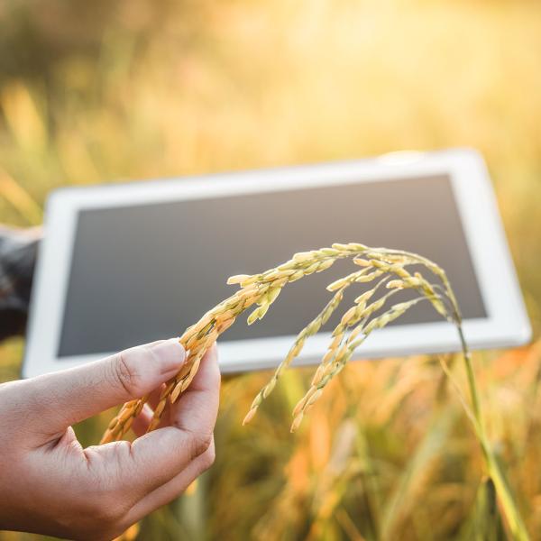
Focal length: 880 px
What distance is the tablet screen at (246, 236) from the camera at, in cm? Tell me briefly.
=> In this image, the depth of the tablet screen at (246, 236) is roughly 46.3 cm.
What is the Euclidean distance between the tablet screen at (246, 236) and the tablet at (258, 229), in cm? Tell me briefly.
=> Straight-line distance, the tablet screen at (246, 236) to the tablet at (258, 229): 0.7 cm.
